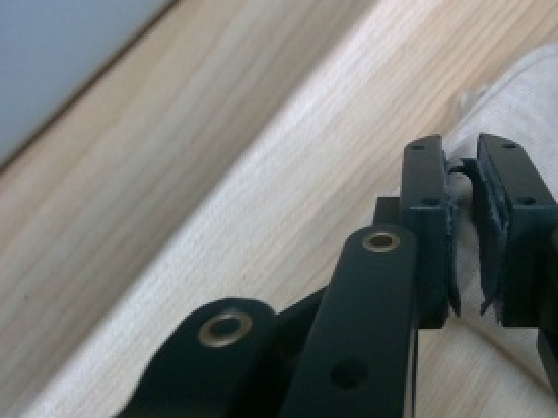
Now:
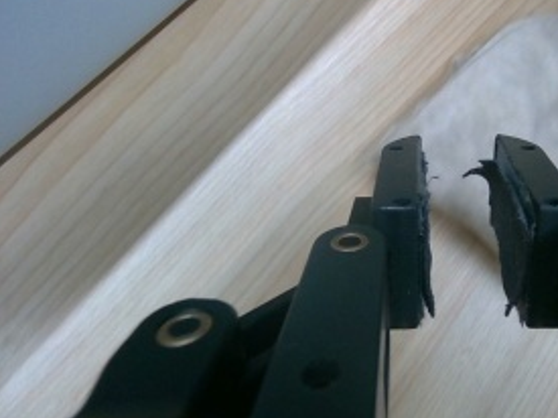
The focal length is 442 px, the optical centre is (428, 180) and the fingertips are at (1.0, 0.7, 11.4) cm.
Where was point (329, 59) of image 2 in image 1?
[313, 95]
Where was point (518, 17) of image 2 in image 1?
[537, 36]
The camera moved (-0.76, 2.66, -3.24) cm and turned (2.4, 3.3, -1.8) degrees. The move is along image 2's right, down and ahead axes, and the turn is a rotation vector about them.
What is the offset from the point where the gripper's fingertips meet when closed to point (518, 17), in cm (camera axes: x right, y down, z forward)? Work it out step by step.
In image 1: (537, 36)
Lens distortion: small
Without the rotation = (537, 36) rotated by (-2.4, -3.3, 1.8) degrees = (513, 61)
Disparity in y = 61 - 17 = 44 px
Pixels from centre = 61 - 180 = -119 px
Depth = (focal length × move down - pixels from centre × move ahead) / disparity = (442 × 2.66 - (-119) × (-3.24)) / 44 = (1175.72 - 385.56) / 44 = 790.16 / 44 = 18.0 cm
Right of the camera = (x - centre x) × depth / focal length = (518 - 428) × 18.0 / 442 = 3.7 cm
Down from the camera = (y - centre y) × depth / focal length = (17 - 180) × 18.0 / 442 = -6.6 cm
Offset = (right, down, depth) - fingertips = (3.7, -6.6, 18.0) - (1.0, 0.7, 11.4) = (2.7, -7.3, 6.6) cm
Between the fingers? no
